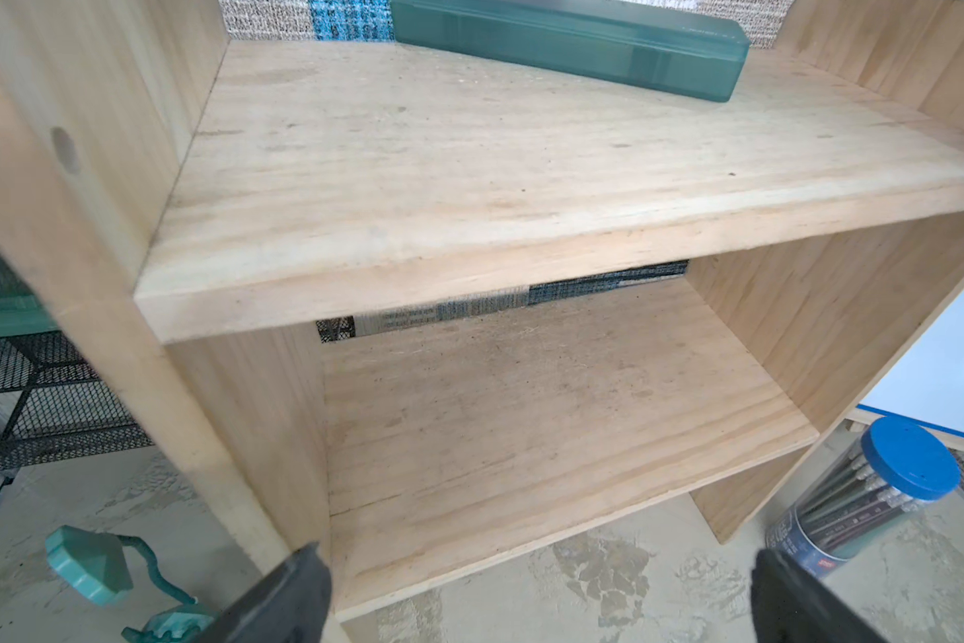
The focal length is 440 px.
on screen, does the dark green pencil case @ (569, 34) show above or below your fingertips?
above
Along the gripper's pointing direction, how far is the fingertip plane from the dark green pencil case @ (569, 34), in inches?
7.5
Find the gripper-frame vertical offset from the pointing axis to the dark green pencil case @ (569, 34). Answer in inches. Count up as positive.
4.2
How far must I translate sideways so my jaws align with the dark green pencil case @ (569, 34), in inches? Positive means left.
-0.5
